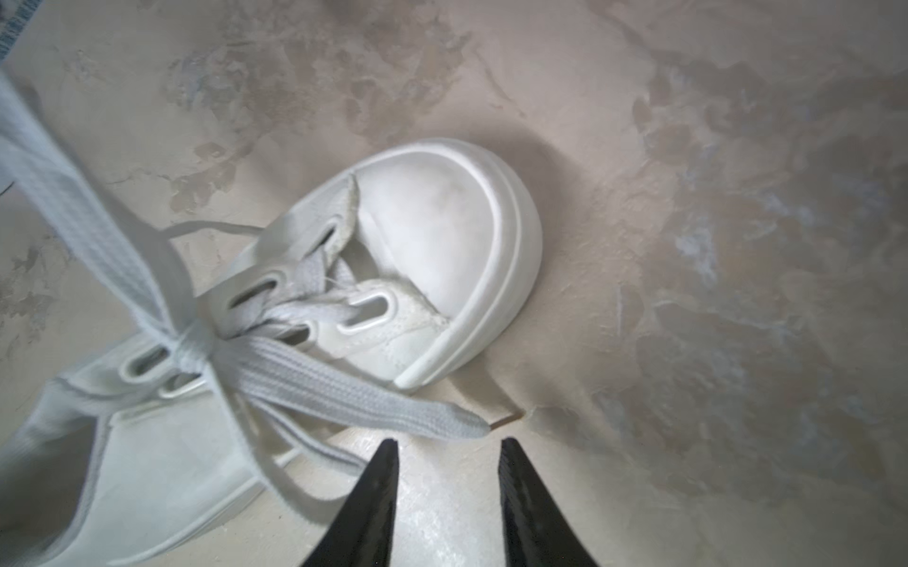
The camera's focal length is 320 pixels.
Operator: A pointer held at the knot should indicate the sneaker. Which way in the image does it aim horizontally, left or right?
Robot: right
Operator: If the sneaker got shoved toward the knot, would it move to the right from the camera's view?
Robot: no
